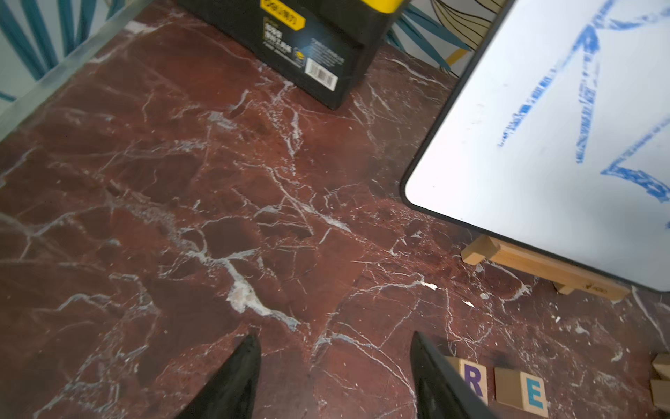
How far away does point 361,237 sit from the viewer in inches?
10.39

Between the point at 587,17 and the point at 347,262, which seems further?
the point at 347,262

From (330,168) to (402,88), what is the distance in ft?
0.712

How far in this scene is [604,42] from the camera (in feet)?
0.514

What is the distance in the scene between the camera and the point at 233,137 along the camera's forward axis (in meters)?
0.263

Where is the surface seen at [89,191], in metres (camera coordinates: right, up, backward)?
(-0.209, 0.014, -0.200)

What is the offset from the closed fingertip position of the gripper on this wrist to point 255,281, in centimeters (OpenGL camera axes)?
(-7.2, -1.1, -11.7)

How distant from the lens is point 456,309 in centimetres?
26.6

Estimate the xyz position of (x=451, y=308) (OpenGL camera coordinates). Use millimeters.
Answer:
(131, -105, -264)

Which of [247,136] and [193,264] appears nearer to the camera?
[193,264]

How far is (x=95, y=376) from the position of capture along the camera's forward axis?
0.521ft

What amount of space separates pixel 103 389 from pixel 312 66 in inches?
12.95

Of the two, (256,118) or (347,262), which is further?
(256,118)

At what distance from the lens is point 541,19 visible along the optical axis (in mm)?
150

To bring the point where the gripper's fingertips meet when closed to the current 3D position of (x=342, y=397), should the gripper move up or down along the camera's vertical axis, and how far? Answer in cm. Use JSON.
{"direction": "down", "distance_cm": 9.9}

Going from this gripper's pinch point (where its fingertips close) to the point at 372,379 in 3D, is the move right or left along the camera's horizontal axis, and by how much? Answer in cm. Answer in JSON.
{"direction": "right", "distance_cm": 3.4}

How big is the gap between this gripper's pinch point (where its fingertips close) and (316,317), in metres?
0.130

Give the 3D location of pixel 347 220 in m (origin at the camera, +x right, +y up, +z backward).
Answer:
(0.015, -0.012, -0.267)

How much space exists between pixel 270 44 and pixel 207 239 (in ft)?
0.757

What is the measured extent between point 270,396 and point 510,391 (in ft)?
0.755

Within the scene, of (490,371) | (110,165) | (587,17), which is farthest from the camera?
(490,371)

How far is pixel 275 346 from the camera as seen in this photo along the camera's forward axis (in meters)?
0.198

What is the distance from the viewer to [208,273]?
20.3 cm

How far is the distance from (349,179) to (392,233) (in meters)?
0.080

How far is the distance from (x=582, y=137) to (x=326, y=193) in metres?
0.231

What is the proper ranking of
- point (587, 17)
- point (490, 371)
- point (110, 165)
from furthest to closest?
point (490, 371) → point (110, 165) → point (587, 17)

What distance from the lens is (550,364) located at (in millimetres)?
276
